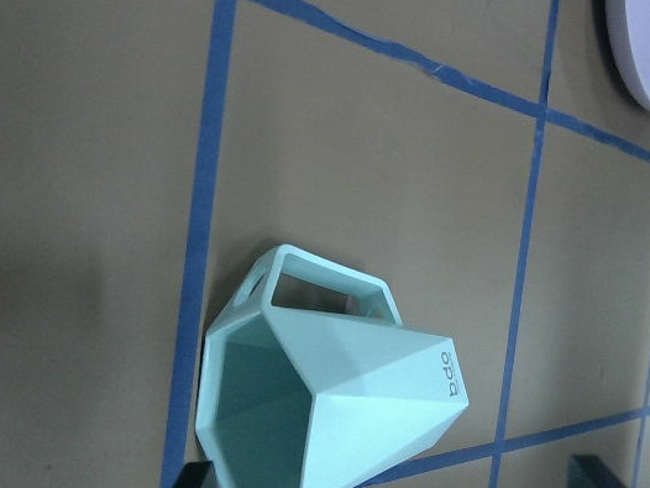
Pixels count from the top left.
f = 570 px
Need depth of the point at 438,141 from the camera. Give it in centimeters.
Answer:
around 33.5 centimeters
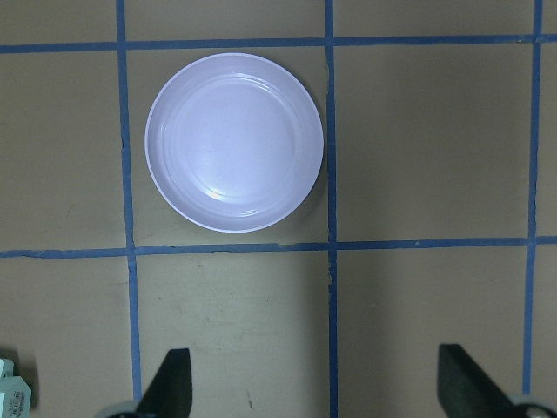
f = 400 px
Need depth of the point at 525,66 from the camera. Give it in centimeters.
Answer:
around 47.6 centimeters
